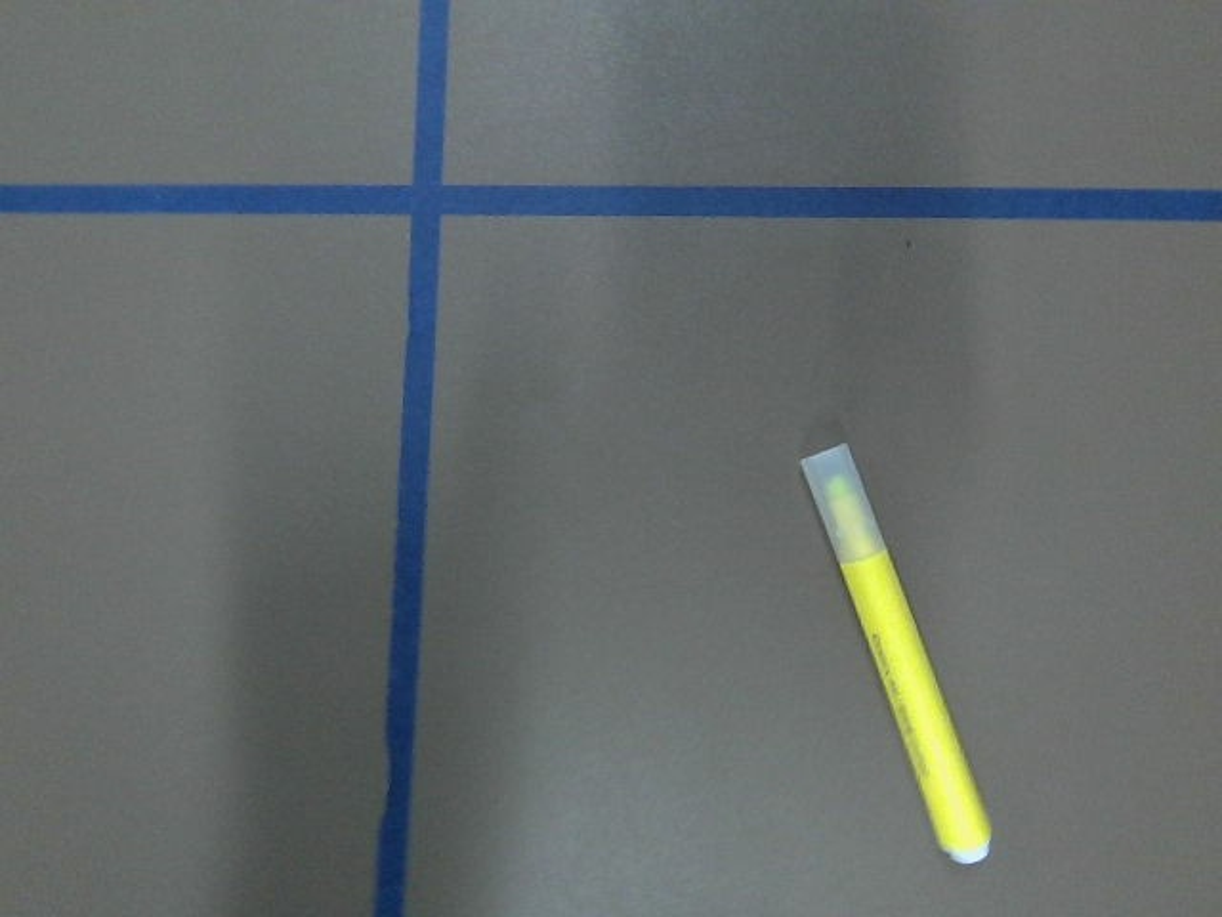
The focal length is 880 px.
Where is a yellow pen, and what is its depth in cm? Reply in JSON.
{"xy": [900, 663], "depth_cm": 27.9}
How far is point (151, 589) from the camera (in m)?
0.301
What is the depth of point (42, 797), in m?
0.301
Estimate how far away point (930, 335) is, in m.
0.290
